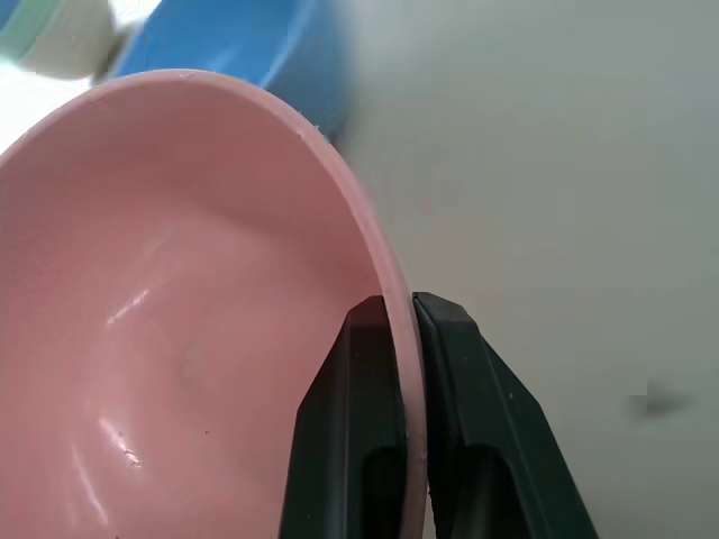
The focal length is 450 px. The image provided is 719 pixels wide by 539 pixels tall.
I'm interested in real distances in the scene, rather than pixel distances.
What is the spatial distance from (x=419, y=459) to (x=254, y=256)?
3.14 inches

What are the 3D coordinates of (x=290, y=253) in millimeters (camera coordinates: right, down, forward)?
(-19, -5, 120)

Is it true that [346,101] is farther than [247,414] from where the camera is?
Yes

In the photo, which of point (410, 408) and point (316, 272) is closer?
point (410, 408)

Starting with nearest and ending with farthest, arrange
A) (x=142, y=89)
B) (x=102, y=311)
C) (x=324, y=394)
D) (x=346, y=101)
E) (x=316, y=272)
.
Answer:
(x=324, y=394), (x=142, y=89), (x=316, y=272), (x=102, y=311), (x=346, y=101)

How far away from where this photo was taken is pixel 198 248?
0.135 metres

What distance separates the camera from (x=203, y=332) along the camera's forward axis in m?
0.136

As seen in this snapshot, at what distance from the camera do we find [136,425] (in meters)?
0.141

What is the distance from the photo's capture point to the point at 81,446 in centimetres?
14.1

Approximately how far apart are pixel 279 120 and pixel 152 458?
0.113 m

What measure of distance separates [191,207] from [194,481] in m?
0.080

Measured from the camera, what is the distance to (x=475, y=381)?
6.4 cm

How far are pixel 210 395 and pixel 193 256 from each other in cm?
4.2

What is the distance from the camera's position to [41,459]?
0.136 metres

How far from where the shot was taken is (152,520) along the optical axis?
0.131 metres

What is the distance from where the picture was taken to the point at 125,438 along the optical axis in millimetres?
141

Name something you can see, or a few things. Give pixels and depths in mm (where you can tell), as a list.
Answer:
- blue bowl (247, 45)
- pink bowl (167, 337): 141 mm

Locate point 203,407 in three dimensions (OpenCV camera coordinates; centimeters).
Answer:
(-4.6, 3.9, 13.3)
